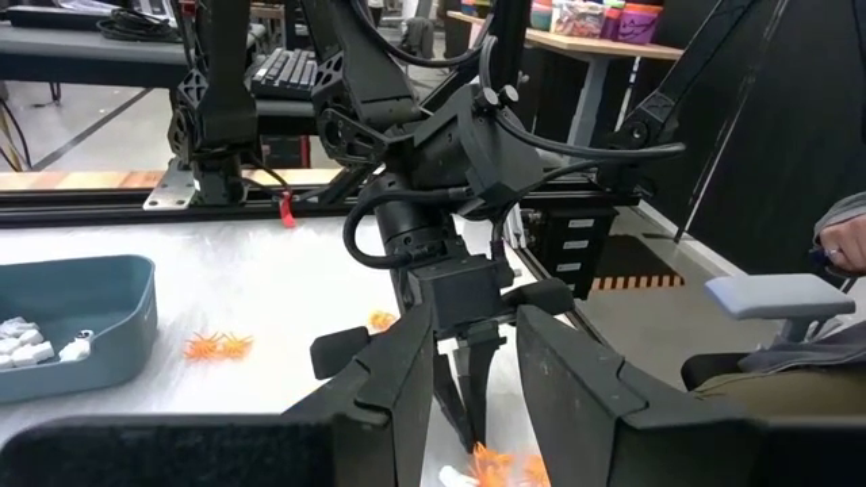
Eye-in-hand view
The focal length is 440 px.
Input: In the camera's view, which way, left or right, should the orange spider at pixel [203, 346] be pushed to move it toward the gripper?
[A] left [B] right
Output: B
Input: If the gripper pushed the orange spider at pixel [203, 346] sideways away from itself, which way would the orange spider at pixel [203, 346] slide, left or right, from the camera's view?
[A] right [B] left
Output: B
